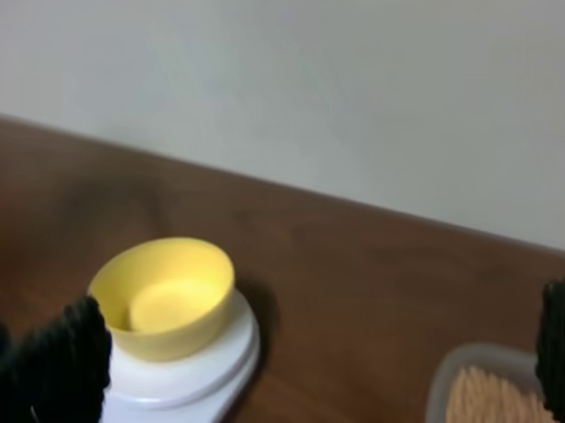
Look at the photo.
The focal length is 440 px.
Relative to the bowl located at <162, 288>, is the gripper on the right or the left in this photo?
Right
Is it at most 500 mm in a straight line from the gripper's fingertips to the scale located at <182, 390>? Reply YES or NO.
YES
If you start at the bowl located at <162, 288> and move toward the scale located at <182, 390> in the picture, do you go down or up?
Down
